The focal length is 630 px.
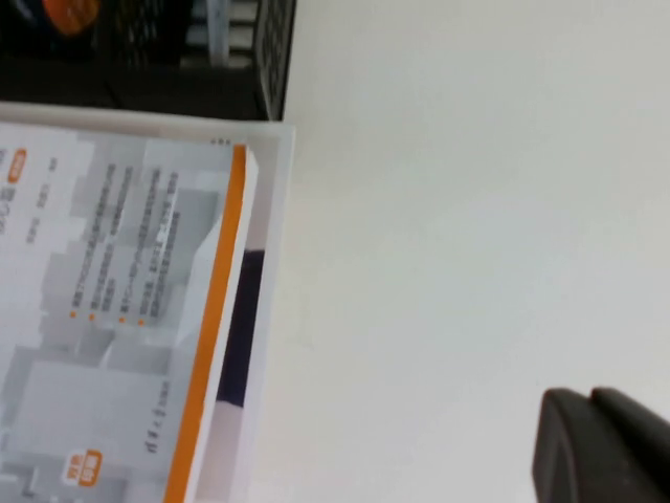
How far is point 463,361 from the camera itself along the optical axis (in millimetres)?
372

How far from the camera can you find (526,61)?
44.6 cm

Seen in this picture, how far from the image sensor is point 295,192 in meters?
0.41

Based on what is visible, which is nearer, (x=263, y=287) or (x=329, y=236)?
(x=263, y=287)

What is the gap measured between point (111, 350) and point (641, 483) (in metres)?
0.26

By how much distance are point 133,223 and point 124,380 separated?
8.0 centimetres

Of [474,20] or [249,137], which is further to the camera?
[474,20]

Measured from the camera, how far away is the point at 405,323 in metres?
0.38

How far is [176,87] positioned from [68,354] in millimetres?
152

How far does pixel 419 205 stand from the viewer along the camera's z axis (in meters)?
0.41

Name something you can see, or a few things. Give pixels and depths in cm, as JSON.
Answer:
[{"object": "book", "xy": [105, 284], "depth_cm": 30.8}]

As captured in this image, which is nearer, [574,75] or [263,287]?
[263,287]

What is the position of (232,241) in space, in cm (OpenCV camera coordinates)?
(-4.8, -1.1, 30.2)

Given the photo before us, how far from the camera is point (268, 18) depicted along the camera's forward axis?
352mm

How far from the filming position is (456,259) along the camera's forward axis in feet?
1.29

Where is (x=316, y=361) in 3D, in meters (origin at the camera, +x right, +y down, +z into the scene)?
(-0.010, 0.056, 0.371)

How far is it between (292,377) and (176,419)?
10.0cm

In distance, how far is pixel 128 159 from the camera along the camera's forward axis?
0.33 meters
